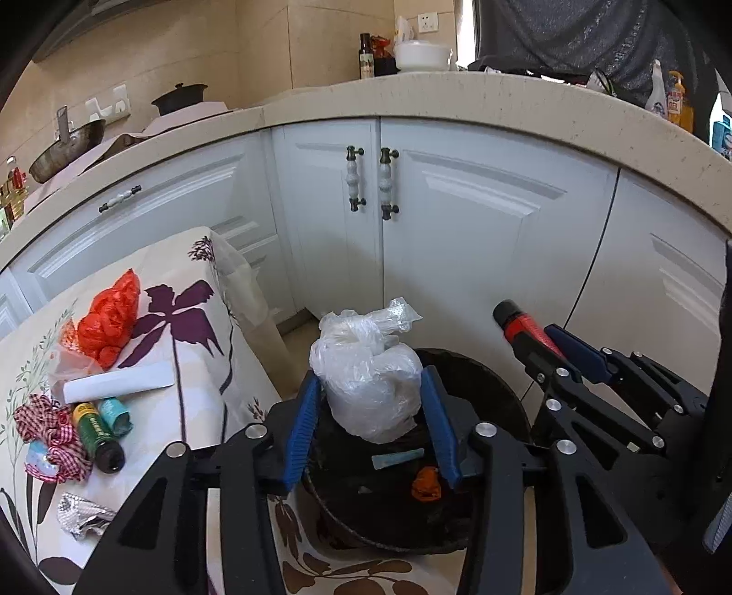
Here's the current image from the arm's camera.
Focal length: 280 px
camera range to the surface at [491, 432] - 0.073 m
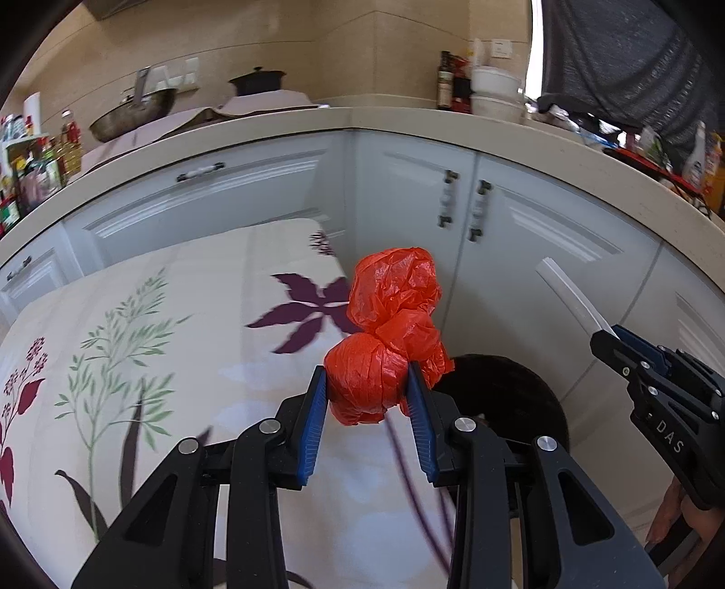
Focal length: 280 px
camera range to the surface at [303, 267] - 0.314 m
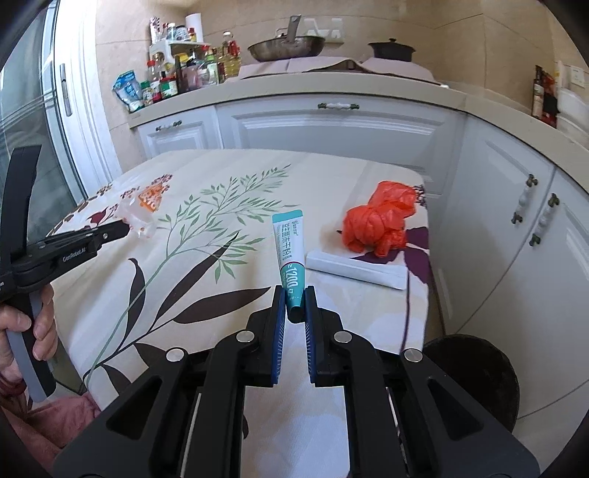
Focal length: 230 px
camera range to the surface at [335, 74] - 0.501 m
